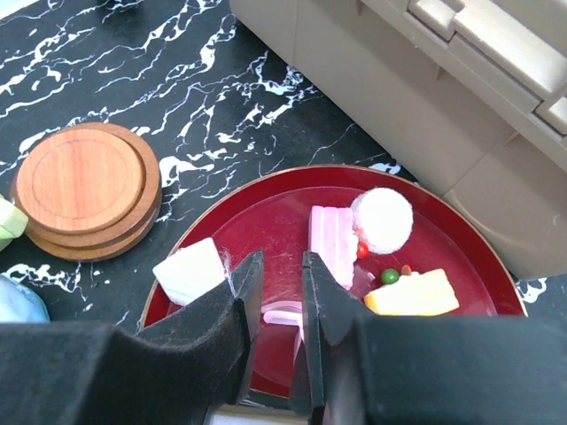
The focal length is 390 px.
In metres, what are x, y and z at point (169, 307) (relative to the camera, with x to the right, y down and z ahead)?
(-0.089, 0.075, 0.304)

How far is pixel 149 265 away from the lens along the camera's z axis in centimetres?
32.4

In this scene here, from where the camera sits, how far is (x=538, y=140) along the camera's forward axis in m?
0.200

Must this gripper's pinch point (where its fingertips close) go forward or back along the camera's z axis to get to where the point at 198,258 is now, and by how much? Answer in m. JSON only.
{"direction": "forward", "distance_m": 0.135}

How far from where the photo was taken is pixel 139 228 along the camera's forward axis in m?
0.312

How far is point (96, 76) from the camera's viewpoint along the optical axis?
1.289ft

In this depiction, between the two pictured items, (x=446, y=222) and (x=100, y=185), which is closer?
(x=100, y=185)

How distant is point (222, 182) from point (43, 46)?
242mm

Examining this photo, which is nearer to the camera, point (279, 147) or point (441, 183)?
point (441, 183)

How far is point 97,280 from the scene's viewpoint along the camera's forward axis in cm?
31.8

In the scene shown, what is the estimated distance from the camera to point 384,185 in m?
0.342

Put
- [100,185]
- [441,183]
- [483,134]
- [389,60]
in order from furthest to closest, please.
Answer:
[441,183]
[100,185]
[389,60]
[483,134]

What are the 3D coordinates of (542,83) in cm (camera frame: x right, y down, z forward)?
(12.7, -6.3, 18.1)

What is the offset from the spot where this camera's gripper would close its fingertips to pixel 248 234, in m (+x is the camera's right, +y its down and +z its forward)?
(-0.029, 0.000, 0.186)

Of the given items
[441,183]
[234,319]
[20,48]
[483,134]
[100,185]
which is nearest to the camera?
[234,319]

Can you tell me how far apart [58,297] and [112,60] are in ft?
0.791

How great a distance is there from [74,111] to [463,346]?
42.1cm

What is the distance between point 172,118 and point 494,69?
0.286 metres

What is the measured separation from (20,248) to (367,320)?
36.8 centimetres

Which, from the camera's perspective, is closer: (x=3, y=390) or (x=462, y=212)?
(x=3, y=390)

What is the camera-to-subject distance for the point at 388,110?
322 millimetres

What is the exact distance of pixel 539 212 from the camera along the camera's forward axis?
0.258 m

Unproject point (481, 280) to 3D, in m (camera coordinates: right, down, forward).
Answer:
(0.174, 0.060, 0.328)

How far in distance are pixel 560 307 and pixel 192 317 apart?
1.203 ft

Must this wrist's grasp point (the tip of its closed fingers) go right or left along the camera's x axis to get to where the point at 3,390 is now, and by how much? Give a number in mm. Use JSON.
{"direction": "left", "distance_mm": 21}

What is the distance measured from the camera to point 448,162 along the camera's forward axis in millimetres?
302

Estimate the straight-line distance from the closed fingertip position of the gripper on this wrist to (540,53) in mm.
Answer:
166
